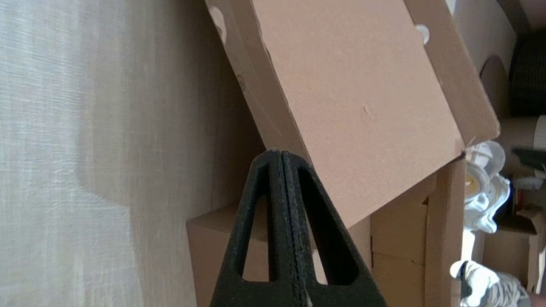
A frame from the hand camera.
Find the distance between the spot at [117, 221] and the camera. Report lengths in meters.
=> about 0.284 meters
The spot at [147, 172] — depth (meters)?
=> about 0.300 meters
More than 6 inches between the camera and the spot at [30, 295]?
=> yes
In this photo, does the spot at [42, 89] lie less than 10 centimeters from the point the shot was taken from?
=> no
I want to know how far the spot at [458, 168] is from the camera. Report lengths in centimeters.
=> about 45.3 centimeters
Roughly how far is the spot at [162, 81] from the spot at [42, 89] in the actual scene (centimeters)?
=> about 8.7 centimeters
